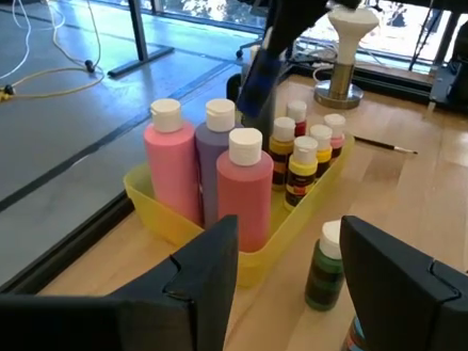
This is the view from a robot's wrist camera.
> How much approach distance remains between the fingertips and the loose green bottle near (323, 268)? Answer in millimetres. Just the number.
159
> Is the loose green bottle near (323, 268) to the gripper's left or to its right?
right
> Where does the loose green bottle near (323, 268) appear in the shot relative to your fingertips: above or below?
below
